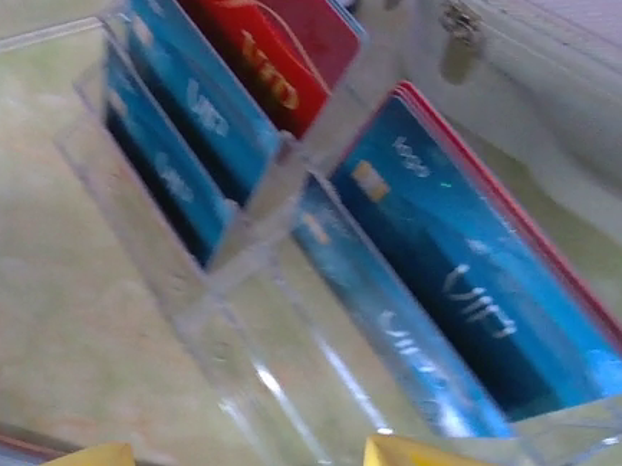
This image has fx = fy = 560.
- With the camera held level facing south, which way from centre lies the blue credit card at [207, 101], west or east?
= east
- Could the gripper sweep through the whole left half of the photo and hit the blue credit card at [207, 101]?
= yes
